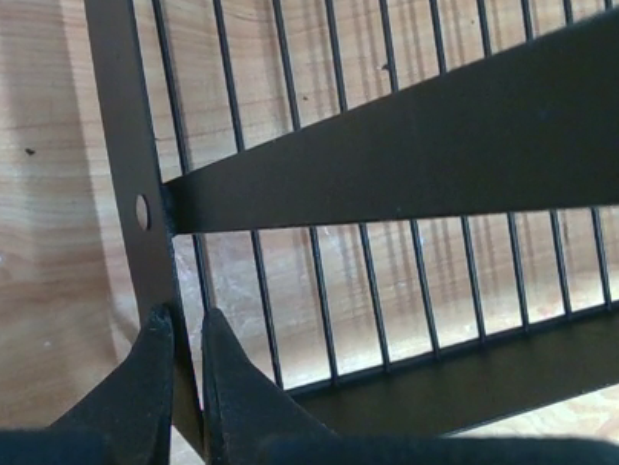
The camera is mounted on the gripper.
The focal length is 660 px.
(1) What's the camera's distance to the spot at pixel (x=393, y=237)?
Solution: Approximately 23.5 centimetres.
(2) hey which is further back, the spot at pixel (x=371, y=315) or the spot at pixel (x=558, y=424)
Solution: The spot at pixel (x=558, y=424) is further.
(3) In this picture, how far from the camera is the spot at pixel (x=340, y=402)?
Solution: It's 20.9 centimetres away.
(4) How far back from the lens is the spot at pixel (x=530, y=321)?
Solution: The camera is 26.0 centimetres from the spot at pixel (x=530, y=321).
